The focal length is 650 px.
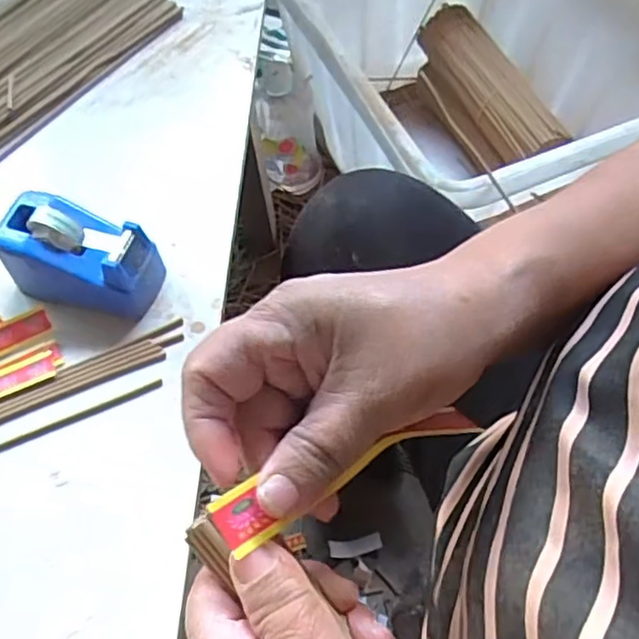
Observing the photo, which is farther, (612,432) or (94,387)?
(94,387)

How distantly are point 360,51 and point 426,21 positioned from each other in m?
0.11

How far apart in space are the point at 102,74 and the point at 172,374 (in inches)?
12.10

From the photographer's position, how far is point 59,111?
56.9 cm

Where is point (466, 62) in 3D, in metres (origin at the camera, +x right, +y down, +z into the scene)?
(0.216, -0.368, 1.040)

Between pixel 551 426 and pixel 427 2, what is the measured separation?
1.01 meters

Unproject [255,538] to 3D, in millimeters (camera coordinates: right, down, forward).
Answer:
(-21, 72, 205)

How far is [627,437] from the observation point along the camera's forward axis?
20.2 cm

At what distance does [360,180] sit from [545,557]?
0.33 metres

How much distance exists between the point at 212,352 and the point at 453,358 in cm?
7.9

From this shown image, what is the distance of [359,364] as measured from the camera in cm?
21.0

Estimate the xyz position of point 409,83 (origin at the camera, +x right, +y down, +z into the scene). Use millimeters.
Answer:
(145, -371, 1138)

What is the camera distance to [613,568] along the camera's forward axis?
6.98 inches

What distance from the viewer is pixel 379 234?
1.536ft

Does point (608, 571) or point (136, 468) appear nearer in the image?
point (608, 571)

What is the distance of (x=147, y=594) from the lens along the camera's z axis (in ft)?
1.17

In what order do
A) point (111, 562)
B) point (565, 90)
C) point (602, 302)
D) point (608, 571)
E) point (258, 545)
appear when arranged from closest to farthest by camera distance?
point (608, 571)
point (258, 545)
point (602, 302)
point (111, 562)
point (565, 90)

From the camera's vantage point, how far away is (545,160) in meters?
0.68

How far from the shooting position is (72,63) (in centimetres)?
60.0

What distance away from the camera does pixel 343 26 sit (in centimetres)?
108.2

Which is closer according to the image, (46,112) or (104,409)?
(104,409)

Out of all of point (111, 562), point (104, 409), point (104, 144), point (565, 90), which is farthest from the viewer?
point (565, 90)

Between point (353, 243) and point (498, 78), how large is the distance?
685mm
